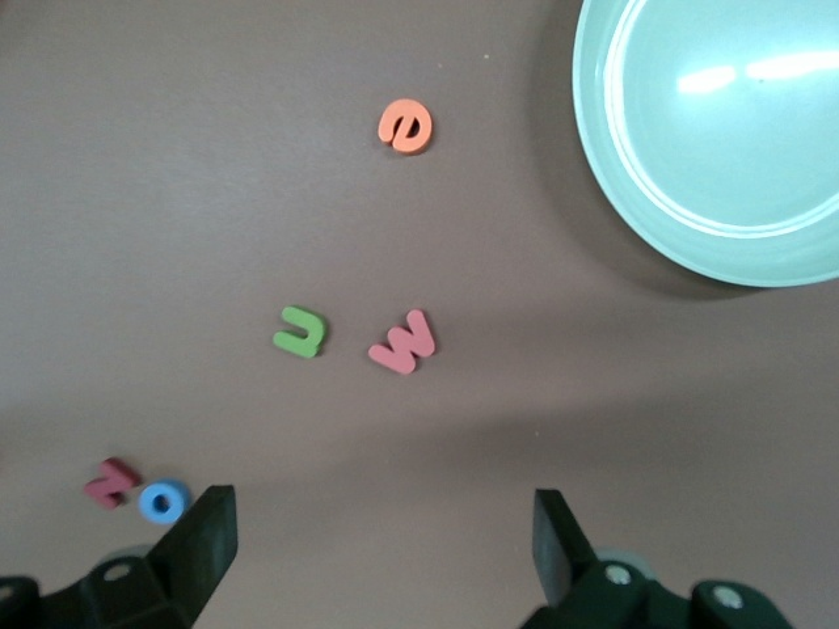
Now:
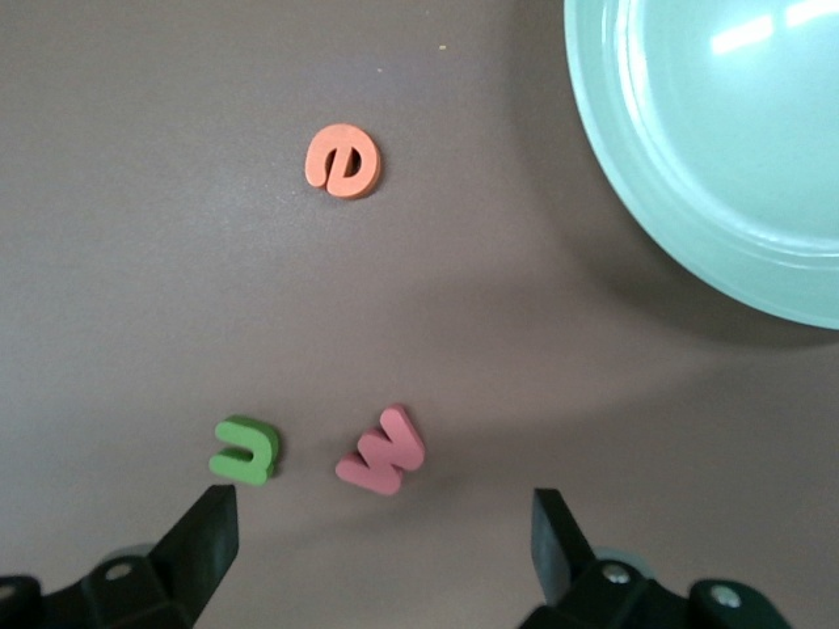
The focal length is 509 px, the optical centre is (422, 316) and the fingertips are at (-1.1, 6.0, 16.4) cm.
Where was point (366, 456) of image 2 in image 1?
[392, 343]
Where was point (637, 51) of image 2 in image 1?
[618, 80]
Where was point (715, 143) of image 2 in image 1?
[663, 151]
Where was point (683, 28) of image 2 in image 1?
[652, 69]
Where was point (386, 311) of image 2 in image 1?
[420, 238]
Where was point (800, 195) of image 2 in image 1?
[715, 193]
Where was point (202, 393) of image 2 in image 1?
[274, 285]
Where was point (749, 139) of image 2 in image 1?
[686, 151]
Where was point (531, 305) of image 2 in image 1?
[524, 247]
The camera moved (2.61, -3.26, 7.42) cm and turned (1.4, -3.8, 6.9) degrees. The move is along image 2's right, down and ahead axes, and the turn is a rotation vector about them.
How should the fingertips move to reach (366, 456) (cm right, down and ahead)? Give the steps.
In image 1: (392, 343)
Lens distortion: small
Without the rotation = (392, 343) rotated by (-1.4, 3.8, -6.9) degrees = (430, 357)
Shift in y = 357 − 456 = -99 px
Pixels from centre = 357 − 316 = 41 px
Depth = (focal length × move down − pixels from centre × move ahead) / shift = (509 × (-3.26) − 41 × 7.42) / (-99) = (-1659.34 − 304.22) / (-99) = -1963.56 / (-99) = 19.8 cm
Right of the camera = (x − centre x) × depth / focal length = (366 − 422) × 19.8 / 509 = -2.2 cm
Down from the camera = (y − centre y) × depth / focal length = (456 − 316) × 19.8 / 509 = 5.4 cm
From the fingertips = (right, down, depth) − fingertips = (-2.2, 5.4, 19.8) − (-1.1, 6.0, 16.4) = (-1.1, -0.6, 3.4) cm
Between the fingers? no
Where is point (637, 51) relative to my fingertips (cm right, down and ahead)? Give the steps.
In image 1: (618, 80)
Lens distortion: small, but the point shifts too little to triangulate reliably
Estimated depth ≈ 16.2 cm
Right of the camera = (x − centre x) × depth / focal length = (637 − 422) × 16.2 / 509 = 6.8 cm
Down from the camera = (y − centre y) × depth / focal length = (51 − 316) × 16.2 / 509 = -8.4 cm
From the fingertips = (right, down, depth) − fingertips = (6.8, -8.4, 16.2) − (-1.1, 6.0, 16.4) = (7.9, -14.4, -0.2) cm
Between the fingers? no
